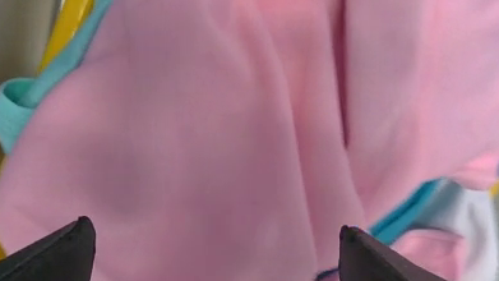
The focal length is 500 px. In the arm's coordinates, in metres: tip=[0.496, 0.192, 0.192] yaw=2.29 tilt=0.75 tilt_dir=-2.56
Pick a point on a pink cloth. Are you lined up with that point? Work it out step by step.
Pink cloth: pixel (345, 42)
Spot straight below the gripper: (203, 201)
Error right in the picture: about 0.059 m
Error up in the picture: about 0.065 m
Picture right, in the arm's axes = (cos(yaw), sin(yaw)) = (cos(2.29), sin(2.29)) = (-0.659, 0.752)
Picture up, in the arm's axes = (-sin(yaw), cos(yaw)) = (-0.752, -0.659)
Move = error right * picture right + error up * picture up = 0.059 * (-0.659, 0.752) + 0.065 * (-0.752, -0.659) = (-0.088, 0.002) m
Goal = tip + move = (0.496, 0.192) + (-0.088, 0.002) = (0.408, 0.194) m
Distance to move = sqrt((-0.088)^2 + 0.002^2) = 0.088 m
Lined up (within 0.02 m)? 0.088 >= 0.02, so no
